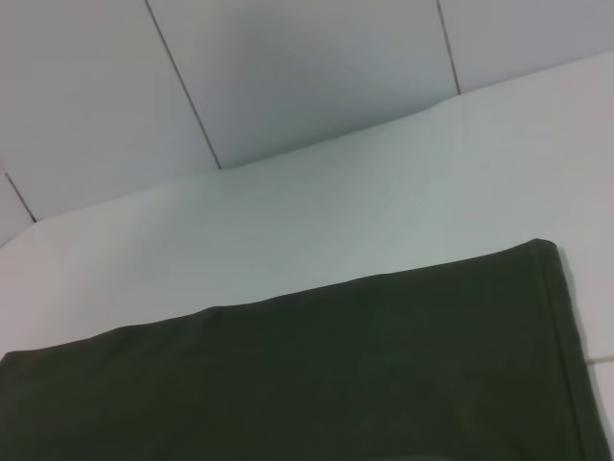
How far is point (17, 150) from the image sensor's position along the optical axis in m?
1.038

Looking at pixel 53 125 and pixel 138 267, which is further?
pixel 53 125

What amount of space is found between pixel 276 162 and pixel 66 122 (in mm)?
369

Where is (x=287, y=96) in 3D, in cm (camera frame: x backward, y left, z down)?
(-88.7, 3.9, -20.6)

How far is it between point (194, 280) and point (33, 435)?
0.213 metres

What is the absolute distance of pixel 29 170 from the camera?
1.057 meters

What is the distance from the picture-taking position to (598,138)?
568 millimetres

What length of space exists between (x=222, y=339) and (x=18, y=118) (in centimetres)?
72.9

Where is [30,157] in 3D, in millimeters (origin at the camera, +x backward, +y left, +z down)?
(-1041, 501, -131)

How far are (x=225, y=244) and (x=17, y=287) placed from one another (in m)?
0.346

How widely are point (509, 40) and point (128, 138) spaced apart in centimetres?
61.3

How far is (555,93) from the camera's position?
73.2cm

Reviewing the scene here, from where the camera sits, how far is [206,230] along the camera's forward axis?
0.748 metres

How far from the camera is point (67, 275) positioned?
2.592 ft

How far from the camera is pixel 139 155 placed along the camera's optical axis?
0.991m

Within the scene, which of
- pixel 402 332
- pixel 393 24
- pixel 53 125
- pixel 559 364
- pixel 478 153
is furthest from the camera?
pixel 53 125

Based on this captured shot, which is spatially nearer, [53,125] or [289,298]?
[289,298]

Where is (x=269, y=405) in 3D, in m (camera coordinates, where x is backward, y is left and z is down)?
(-0.381, 0.028, 0.114)

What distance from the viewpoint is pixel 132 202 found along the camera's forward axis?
3.346 feet

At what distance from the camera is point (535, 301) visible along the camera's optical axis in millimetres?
376

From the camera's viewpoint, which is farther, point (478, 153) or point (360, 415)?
point (478, 153)

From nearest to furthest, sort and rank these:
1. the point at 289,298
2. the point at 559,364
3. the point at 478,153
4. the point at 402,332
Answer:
the point at 559,364 → the point at 402,332 → the point at 289,298 → the point at 478,153

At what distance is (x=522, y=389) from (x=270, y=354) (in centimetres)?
18.8
